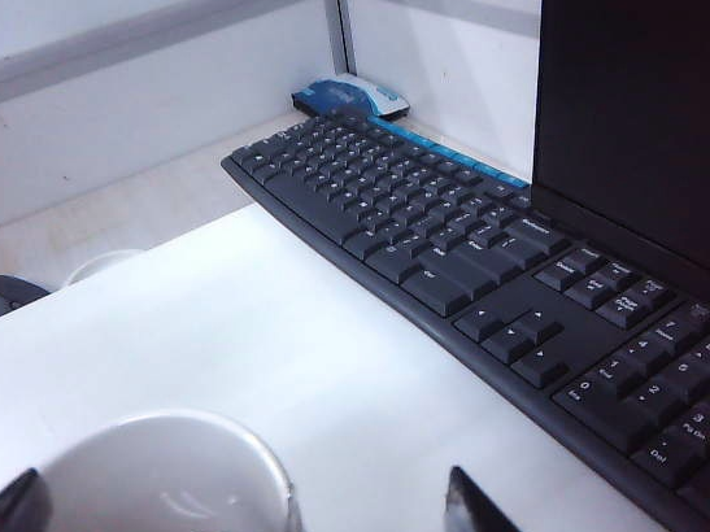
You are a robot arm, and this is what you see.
Prompt: Please tell me if, in the camera image, the end effector must shift up or down to be aimed at the cup.
Response: Down.

Prompt: Should the TCP slide left or right to align with the cup?
Response: Left.

Prompt: The gripper tips — how far from the black keyboard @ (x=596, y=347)?
Response: 23.5 cm.

Prompt: How far does the arm still need to advance before the fingertips are even with the cup?
Response: 5.4 cm.

